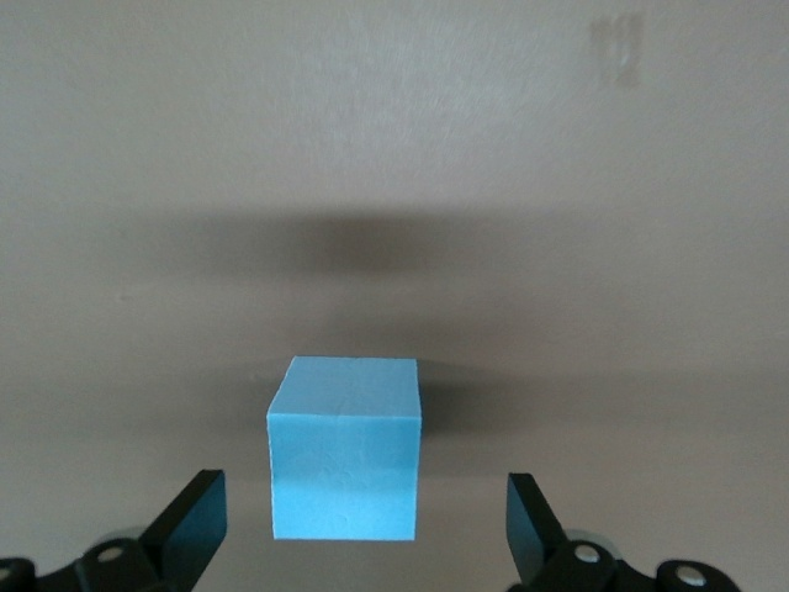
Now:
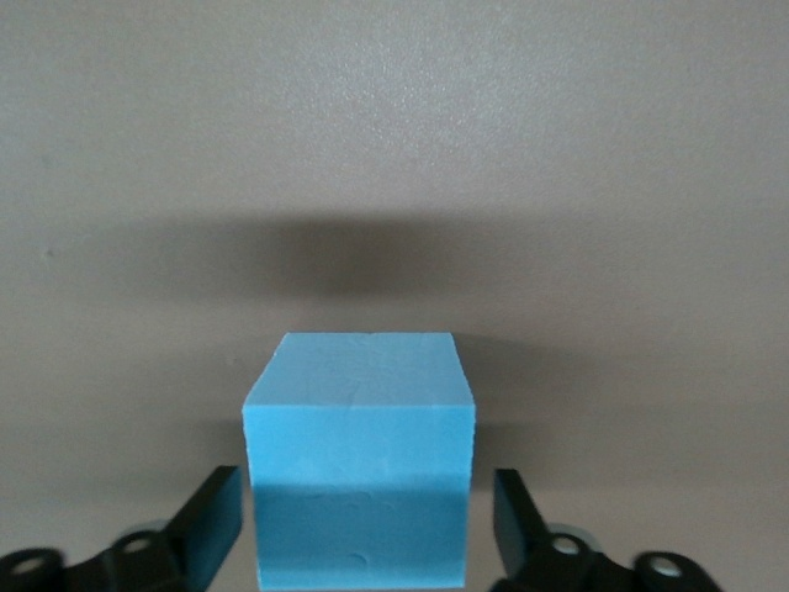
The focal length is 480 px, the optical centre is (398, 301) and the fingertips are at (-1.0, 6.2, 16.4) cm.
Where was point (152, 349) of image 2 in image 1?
[193, 367]
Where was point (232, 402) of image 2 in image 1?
[253, 407]
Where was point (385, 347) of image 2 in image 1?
[365, 370]
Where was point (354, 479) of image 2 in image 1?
[340, 465]
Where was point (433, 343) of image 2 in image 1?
[401, 368]
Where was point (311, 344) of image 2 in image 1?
[312, 366]
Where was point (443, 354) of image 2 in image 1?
[407, 377]
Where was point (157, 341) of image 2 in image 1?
[197, 361]
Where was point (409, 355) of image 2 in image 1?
[382, 377]
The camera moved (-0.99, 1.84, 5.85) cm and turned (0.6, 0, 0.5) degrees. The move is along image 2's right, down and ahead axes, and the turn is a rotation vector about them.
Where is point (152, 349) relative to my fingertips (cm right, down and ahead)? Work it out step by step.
In image 1: (193, 367)
Lens distortion: small
With the camera's turn undone = (193, 367) rotated by (-0.6, 0, -0.5) degrees = (193, 374)
Disparity in x = 193 - 152 = 41 px
Pixels from centre = 193 - 398 = -205 px
Depth = (focal length × move right - pixels from centre × move ahead) / disparity = (480 × (-0.99) - (-205) × 5.85) / 41 = (-475.2 - (-1199.25)) / 41 = 724.05 / 41 = 17.7 cm
Right of the camera = (x - centre x) × depth / focal length = (152 - 398) × 17.7 / 480 = -9.1 cm
Down from the camera = (y - centre y) × depth / focal length = (349 - 301) × 17.7 / 480 = 1.8 cm
Offset = (right, down, depth) - fingertips = (-9.1, 1.8, 17.7) - (-1.0, 6.2, 16.4) = (-8.1, -4.4, 1.3) cm
Would closing now pinch that exact spot? no
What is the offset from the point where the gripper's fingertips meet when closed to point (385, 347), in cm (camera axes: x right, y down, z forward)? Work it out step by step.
In image 1: (365, 370)
Lens distortion: small
With the camera's turn undone = (365, 370) rotated by (-0.6, 0, -0.5) degrees = (366, 375)
Disparity in y = 375 - 347 = 28 px
Pixels from centre = 375 - 301 = 74 px
Depth = (focal length × move down - pixels from centre × move ahead) / disparity = (480 × 1.84 - 74 × 5.85) / 28 = (883.2 - 432.9) / 28 = 450.3 / 28 = 16.1 cm
Right of the camera = (x - centre x) × depth / focal length = (385 - 398) × 16.1 / 480 = -0.4 cm
Down from the camera = (y - centre y) × depth / focal length = (347 - 301) × 16.1 / 480 = 1.5 cm
Offset = (right, down, depth) - fingertips = (-0.4, 1.5, 16.1) - (-1.0, 6.2, 16.4) = (0.6, -4.7, -0.3) cm
Would closing now pinch that exact spot? no
